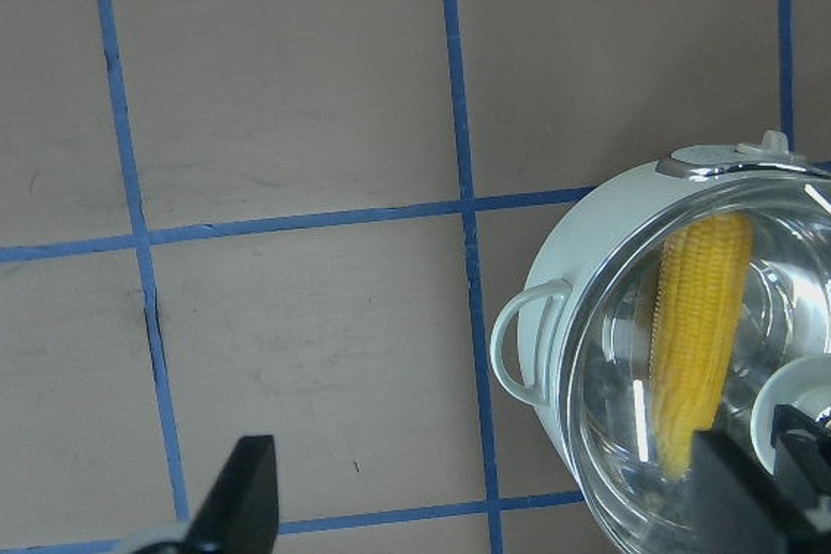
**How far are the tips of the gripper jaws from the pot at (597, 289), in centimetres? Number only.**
22.6

